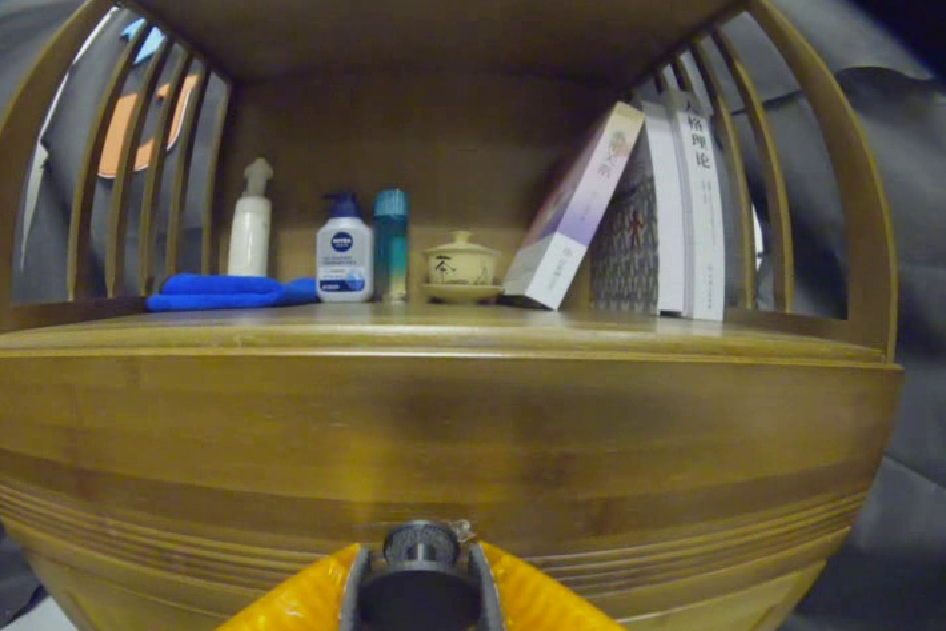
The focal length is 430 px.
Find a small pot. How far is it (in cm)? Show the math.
Pixel: (459, 262)
Edge pixels: (425, 258), (500, 258)
Apparent size = 500 - 425 = 75 px
True size: about 7.5 cm
Distance from the camera = focal length * true size / apparent size = 430 * 7.5 / 75 = 43.0 cm
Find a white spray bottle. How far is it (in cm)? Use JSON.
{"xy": [251, 222], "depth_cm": 41.4}
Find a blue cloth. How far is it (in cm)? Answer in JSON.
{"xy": [209, 291], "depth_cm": 34.1}
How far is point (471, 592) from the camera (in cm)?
10.5
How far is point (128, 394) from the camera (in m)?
0.140
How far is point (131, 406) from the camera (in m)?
0.141
